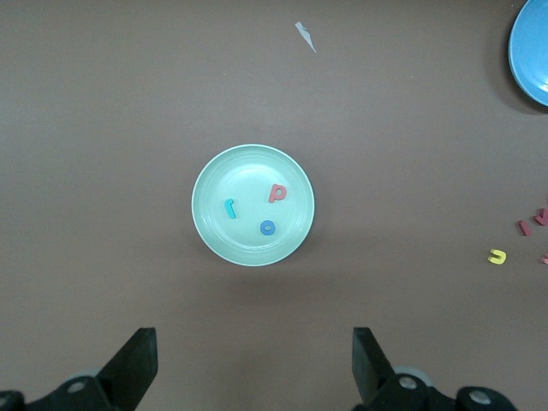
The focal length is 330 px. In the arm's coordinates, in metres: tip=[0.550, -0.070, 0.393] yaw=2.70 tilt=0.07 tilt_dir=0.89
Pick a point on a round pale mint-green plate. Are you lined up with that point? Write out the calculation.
Round pale mint-green plate: at (242, 175)
Going straight down, the gripper lands at: (274, 209)
Offset right in the picture ≈ -0.051 m
Offset up in the picture ≈ 0.059 m
Picture right, in the arm's axes = (cos(yaw), sin(yaw)) = (cos(2.70), sin(2.70)) = (-0.904, 0.427)
Picture up, in the arm's axes = (-sin(yaw), cos(yaw)) = (-0.427, -0.904)
Move = offset right × picture right + offset up × picture up = -0.051 × (-0.904, 0.427) + 0.059 × (-0.427, -0.904) = (0.021, -0.075) m
Target = tip + move = (0.550, -0.070) + (0.021, -0.075) = (0.571, -0.145) m
Length of the move = √(0.021² + (-0.075)²) = 0.078 m
Lined up (within 0.02 m)? 0.078 ≥ 0.02, so no
